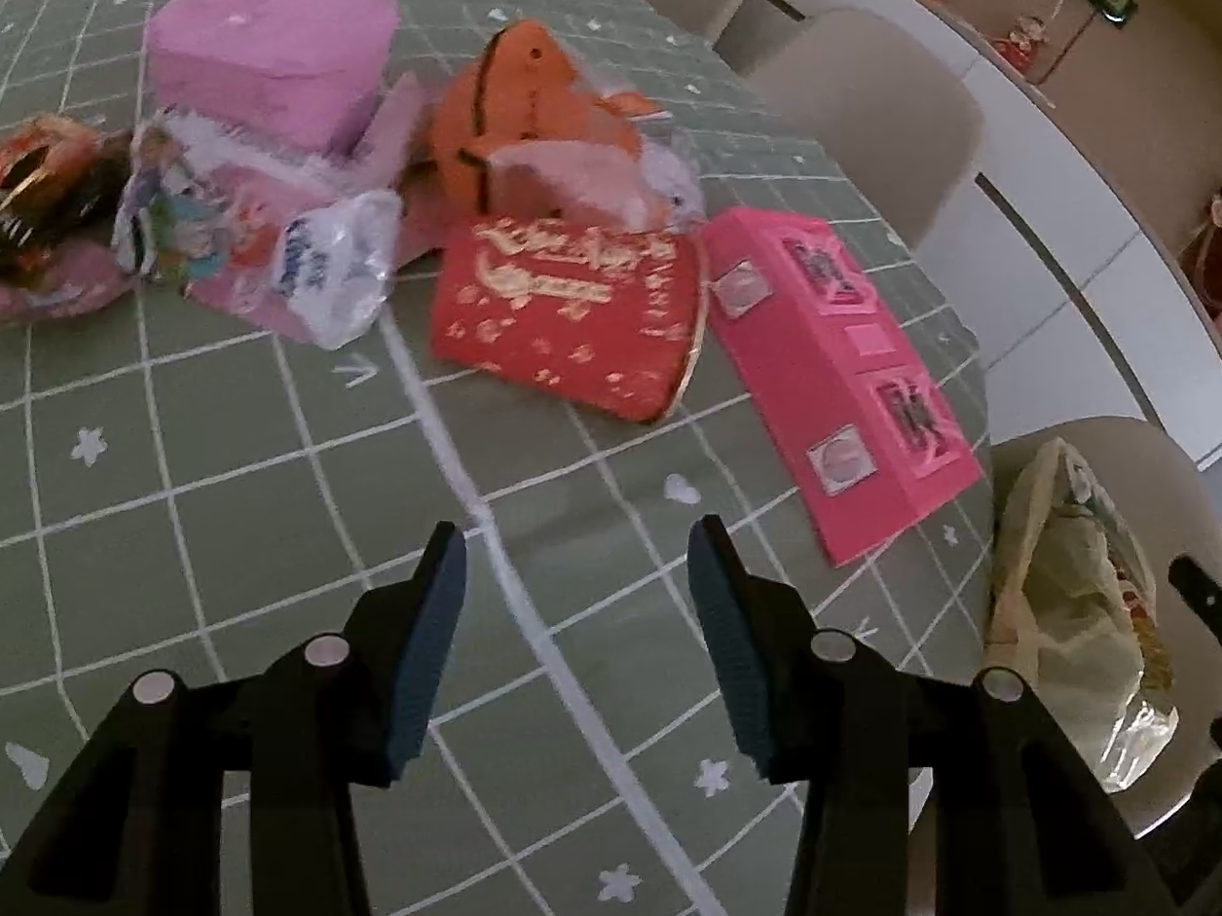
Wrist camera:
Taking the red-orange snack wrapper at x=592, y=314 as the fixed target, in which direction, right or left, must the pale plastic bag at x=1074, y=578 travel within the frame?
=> left
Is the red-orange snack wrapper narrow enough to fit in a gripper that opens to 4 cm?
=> no
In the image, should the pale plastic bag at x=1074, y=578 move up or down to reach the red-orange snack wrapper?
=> up
